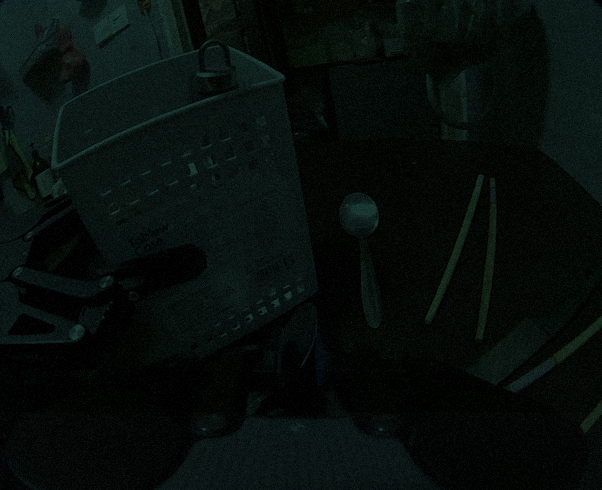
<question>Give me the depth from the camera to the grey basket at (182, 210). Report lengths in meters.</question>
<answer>0.132 m</answer>
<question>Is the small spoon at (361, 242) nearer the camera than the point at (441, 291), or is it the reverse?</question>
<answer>the point at (441, 291)</answer>
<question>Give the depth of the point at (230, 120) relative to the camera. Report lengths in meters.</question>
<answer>0.126 m</answer>
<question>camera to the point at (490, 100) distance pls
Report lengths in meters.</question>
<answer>0.503 m</answer>
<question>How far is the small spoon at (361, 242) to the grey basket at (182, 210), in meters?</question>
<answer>0.157 m</answer>
